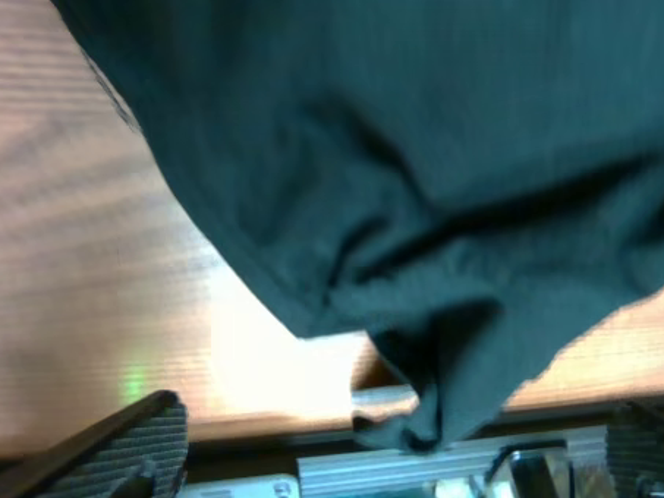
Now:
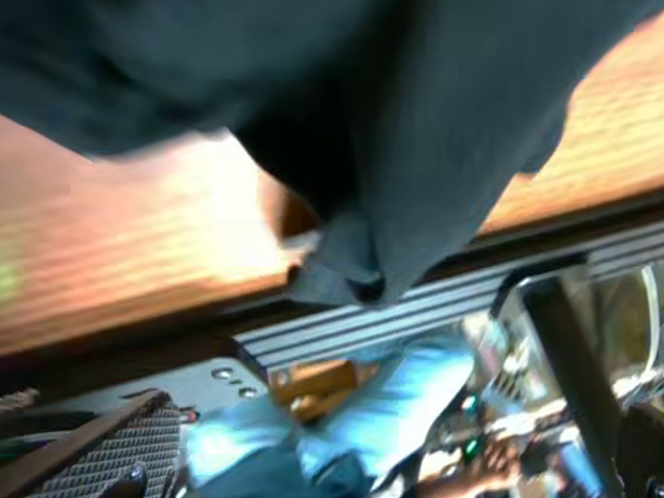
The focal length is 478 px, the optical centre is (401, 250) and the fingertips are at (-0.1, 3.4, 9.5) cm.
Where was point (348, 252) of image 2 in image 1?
[421, 414]
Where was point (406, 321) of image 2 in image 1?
[424, 471]
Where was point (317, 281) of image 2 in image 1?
[386, 428]
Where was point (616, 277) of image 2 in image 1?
[587, 461]
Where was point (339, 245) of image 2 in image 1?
[417, 408]
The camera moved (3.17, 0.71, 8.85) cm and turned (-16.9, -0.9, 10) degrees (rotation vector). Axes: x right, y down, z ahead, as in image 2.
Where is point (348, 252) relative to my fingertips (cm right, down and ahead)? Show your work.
Match in image 1: (421, 414)
Lens distortion: small
Corrected for the turn = (421, 414) rotated by (16.9, 0.9, -10) degrees = (442, 262)
Disparity in x = 442 - 348 = 94 px
Pixels from centre = 442 - 401 = 41 px
Depth = (focal length * move right - pixels from centre * move ahead) / disparity = (478 * 3.17 - 41 * 8.85) / 94 = (1515.26 - 362.85) / 94 = 1152.41 / 94 = 12.3 cm
Right of the camera = (x - centre x) * depth / focal length = (348 - 401) * 12.3 / 478 = -1.4 cm
Down from the camera = (y - centre y) * depth / focal length = (252 - 250) * 12.3 / 478 = 0.1 cm
From the fingertips = (right, down, depth) - fingertips = (-1.4, 0.1, 12.3) - (-0.1, 3.4, 9.5) = (-1.3, -3.3, 2.8) cm
Between the fingers? no
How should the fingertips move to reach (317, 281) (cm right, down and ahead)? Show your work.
Match in image 1: (386, 428)
Lens distortion: small
Corrected for the turn = (386, 428) rotated by (16.9, 0.9, -10) degrees = (412, 279)
Disparity in x = 412 - 317 = 95 px
Pixels from centre = 412 - 401 = 11 px
Depth = (focal length * move right - pixels from centre * move ahead) / disparity = (478 * 3.17 - 11 * 8.85) / 95 = (1515.26 - 97.35) / 95 = 1417.91 / 95 = 14.9 cm
Right of the camera = (x - centre x) * depth / focal length = (317 - 401) * 14.9 / 478 = -2.6 cm
Down from the camera = (y - centre y) * depth / focal length = (281 - 250) * 14.9 / 478 = 1.0 cm
From the fingertips = (right, down, depth) - fingertips = (-2.6, 1.0, 14.9) - (-0.1, 3.4, 9.5) = (-2.5, -2.4, 5.4) cm
Between the fingers? no
